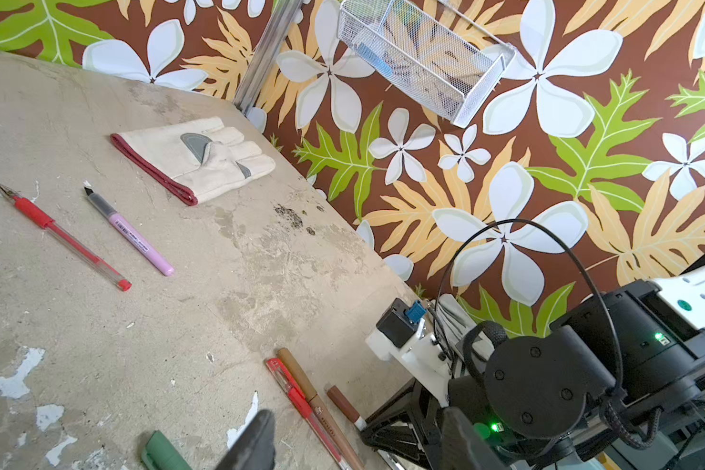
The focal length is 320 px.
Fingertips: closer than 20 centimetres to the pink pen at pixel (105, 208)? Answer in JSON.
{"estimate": false}

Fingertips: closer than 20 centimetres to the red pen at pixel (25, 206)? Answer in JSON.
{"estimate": false}

